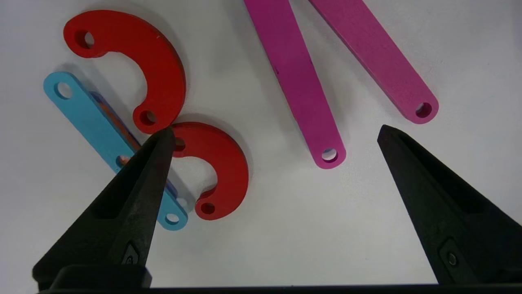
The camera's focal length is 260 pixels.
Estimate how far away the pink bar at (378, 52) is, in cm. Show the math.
Physical span ~ 1.9 cm
Opposite edges: (363, 65), (393, 41)
Span in the image = sqrt((393 - 363)**2 + (65 - 41)**2) = 38 px
Depth = focal length * physical span / span in the image = 260 * 1.9 / 38 = 13.0 cm
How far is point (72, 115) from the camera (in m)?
0.150
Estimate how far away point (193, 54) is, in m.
0.147
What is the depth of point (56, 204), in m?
0.189
